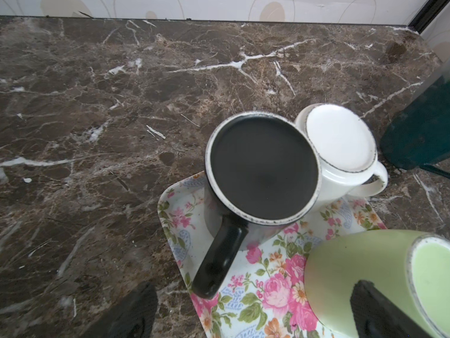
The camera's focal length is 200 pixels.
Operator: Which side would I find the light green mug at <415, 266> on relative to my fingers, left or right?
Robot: right
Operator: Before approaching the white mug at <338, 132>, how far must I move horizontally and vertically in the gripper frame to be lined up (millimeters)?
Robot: right by 75 mm; up by 42 mm
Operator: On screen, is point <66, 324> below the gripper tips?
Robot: yes
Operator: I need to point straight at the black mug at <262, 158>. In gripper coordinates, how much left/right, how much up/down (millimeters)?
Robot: right by 6 mm; up by 39 mm
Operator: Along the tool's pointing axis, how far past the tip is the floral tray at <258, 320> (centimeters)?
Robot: 4 cm
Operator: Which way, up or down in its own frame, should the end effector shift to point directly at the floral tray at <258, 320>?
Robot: down
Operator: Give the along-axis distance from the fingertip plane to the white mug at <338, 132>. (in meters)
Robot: 0.11 m
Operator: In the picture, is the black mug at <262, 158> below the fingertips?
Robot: no
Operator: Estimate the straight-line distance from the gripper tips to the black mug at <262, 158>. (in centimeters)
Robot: 7 cm
